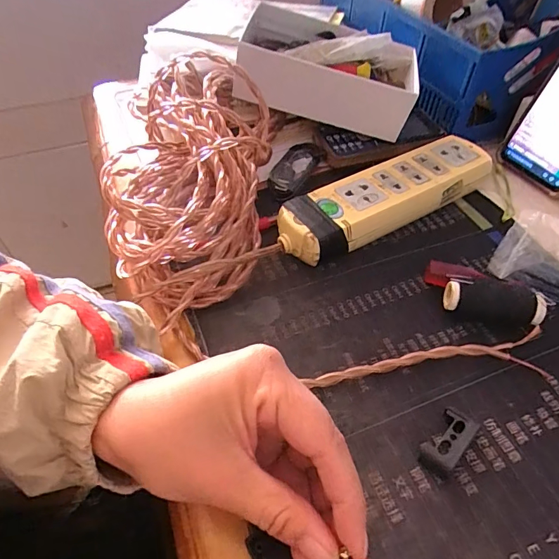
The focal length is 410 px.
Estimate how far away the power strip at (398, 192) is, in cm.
36.4
